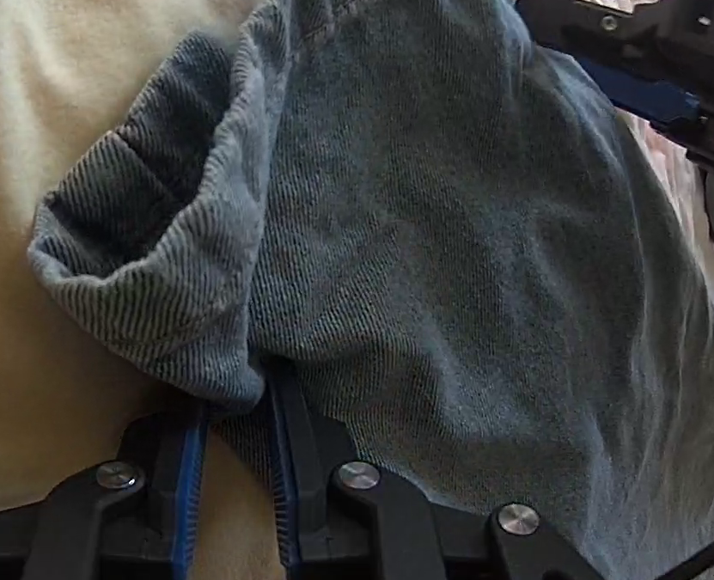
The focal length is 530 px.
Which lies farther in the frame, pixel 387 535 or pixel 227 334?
pixel 227 334

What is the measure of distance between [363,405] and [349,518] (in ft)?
0.13

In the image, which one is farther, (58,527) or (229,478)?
(229,478)

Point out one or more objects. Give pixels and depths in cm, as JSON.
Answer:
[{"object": "denim garment", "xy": [405, 204], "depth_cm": 12.3}]

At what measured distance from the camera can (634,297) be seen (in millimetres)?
174

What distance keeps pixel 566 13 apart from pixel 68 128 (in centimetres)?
14.7

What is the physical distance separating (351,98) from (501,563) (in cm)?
9.7

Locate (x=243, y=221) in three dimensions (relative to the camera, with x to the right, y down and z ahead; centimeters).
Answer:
(-1.8, -1.1, 8.4)

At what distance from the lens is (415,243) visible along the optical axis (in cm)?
12.4

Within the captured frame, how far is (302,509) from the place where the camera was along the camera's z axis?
0.246 feet

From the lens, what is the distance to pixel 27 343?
73 mm

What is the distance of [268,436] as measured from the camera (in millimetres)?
101

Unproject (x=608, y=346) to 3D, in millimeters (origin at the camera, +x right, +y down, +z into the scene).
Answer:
(92, 21, 174)

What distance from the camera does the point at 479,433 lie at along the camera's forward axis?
132 millimetres

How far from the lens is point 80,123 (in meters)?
0.08

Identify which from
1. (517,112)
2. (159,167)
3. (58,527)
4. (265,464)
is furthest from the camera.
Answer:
(517,112)

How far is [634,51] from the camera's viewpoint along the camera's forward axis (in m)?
0.13

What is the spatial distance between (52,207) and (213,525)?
0.07m
